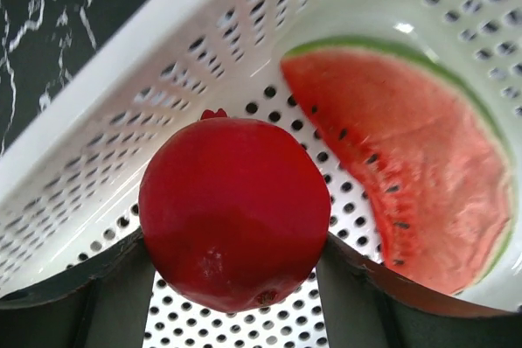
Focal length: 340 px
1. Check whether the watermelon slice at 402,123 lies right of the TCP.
yes
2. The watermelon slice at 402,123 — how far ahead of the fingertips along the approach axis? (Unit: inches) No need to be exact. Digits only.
1
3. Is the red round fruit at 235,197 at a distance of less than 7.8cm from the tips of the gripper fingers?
yes
